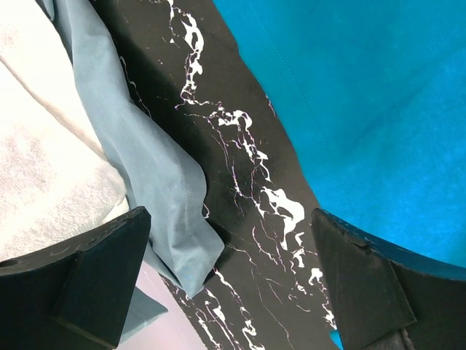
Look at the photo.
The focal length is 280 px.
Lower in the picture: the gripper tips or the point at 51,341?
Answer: In the picture, the point at 51,341 appears lower than the gripper tips.
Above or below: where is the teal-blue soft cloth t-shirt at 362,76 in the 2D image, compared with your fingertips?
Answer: The teal-blue soft cloth t-shirt at 362,76 appears above the fingertips in the 2D image.
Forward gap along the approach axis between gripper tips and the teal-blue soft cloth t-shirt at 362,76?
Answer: About 2.6 in, forward only.
